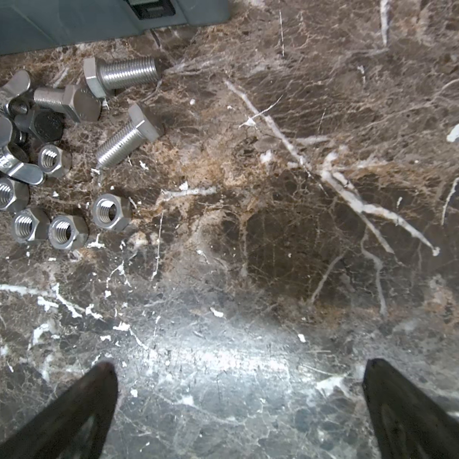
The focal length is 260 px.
Aiming the end effector at the silver screw at pixel <123, 74> requires, in the camera image, a move up.
Projected onto the approach axis, the distance from the fingertips to the silver screw at pixel <123, 74> comes to 148 mm.
Centering the tool tip on the silver screw at pixel <123, 74> calls for a sideways translation of 86 mm to the left.
